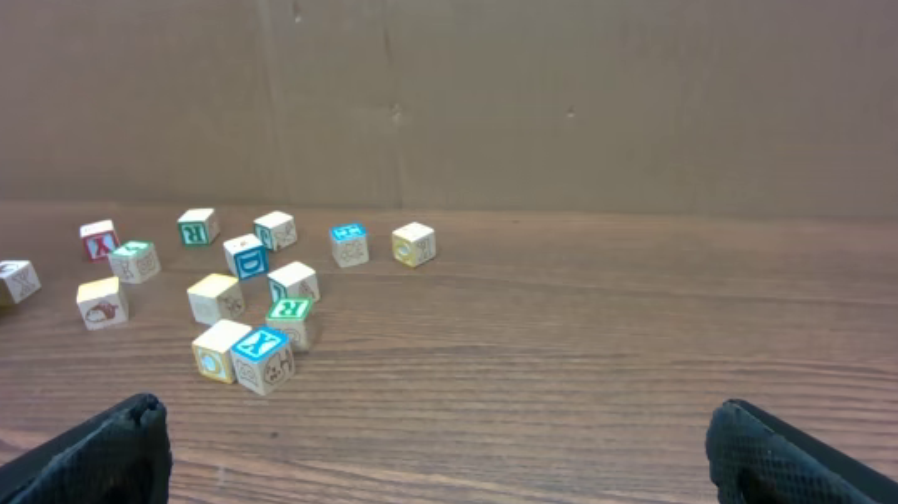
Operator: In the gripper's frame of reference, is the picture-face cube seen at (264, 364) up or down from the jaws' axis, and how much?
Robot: 16.2 cm down
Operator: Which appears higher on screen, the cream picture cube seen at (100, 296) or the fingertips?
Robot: The cream picture cube seen at (100, 296)
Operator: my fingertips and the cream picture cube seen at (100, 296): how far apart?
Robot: 45.0 cm
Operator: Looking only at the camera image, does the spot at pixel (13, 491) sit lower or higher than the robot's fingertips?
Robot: Lower
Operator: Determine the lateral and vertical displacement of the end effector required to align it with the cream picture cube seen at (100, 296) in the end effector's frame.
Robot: 28.9 cm to the left, 16.3 cm down
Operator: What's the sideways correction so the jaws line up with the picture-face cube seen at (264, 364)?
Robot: 12.6 cm to the left
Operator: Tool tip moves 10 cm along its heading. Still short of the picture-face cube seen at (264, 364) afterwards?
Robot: Yes
